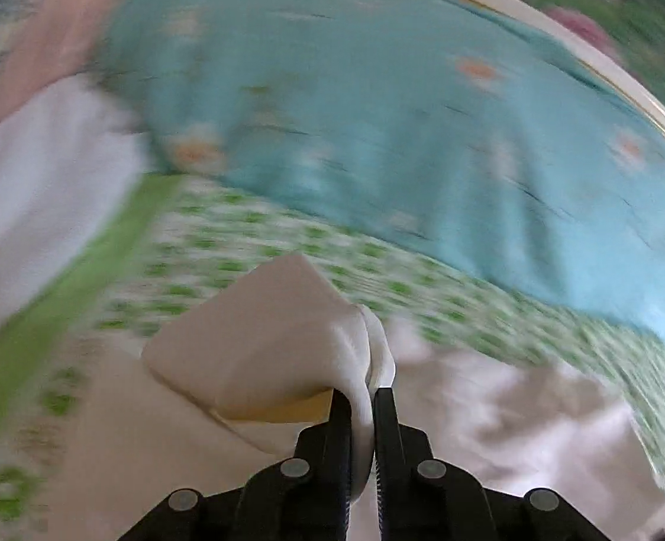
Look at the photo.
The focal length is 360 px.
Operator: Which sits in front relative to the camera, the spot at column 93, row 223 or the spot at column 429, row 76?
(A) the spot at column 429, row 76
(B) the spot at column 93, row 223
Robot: B
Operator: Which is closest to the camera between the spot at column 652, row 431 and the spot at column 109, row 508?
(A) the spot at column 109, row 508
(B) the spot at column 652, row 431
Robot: A
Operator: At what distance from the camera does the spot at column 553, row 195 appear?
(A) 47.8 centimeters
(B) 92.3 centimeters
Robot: A
